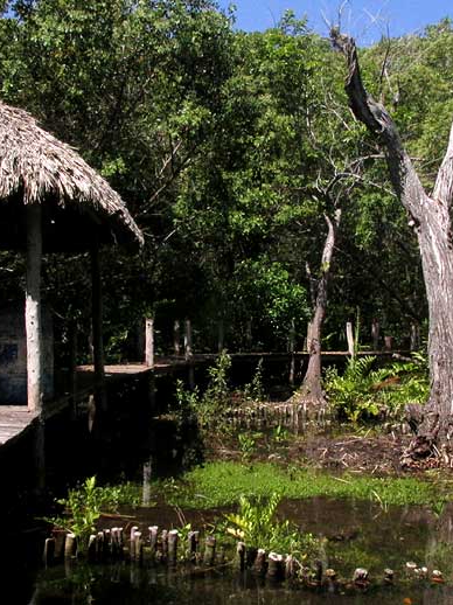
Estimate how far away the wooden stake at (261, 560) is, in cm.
659.4
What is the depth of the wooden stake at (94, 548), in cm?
684.0
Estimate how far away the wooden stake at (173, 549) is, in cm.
676.6
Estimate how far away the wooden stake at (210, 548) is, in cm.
676.6
